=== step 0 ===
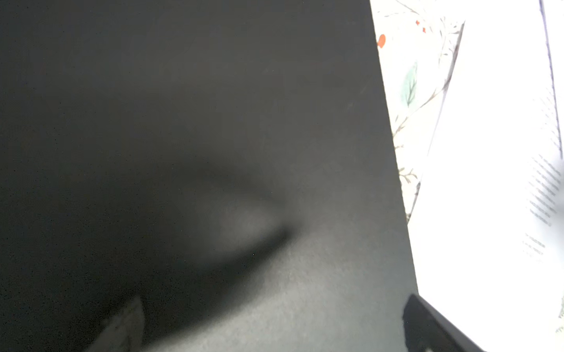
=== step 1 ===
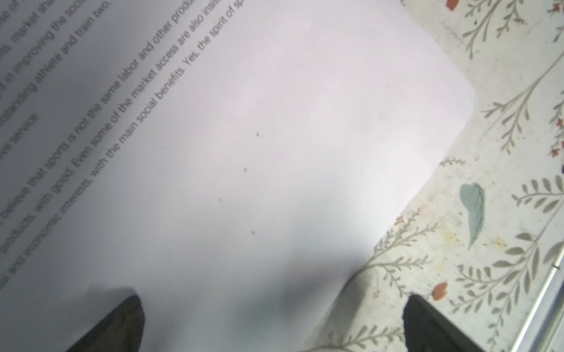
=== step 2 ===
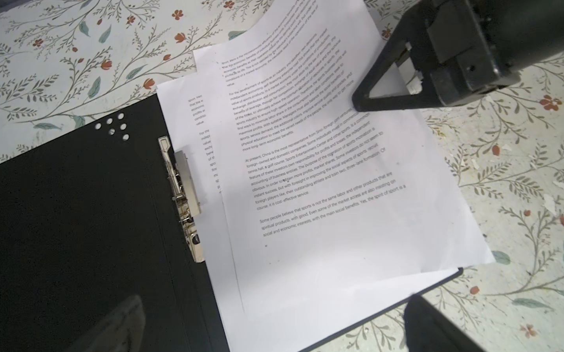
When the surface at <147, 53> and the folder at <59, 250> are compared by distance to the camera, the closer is the folder at <59, 250>.
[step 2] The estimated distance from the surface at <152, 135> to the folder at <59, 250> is 5.9 in.
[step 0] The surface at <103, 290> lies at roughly 3.6 in from the camera.
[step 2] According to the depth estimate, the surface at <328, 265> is 10.1 in from the camera.
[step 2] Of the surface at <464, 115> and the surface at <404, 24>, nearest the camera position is the surface at <404, 24>.
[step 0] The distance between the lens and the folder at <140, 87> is 3.6 in.
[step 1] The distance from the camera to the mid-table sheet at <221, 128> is 3.9 in.
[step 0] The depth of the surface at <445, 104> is 6.8 in.
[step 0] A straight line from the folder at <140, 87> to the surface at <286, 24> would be 2.7 in long.
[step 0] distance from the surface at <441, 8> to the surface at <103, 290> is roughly 8.9 in
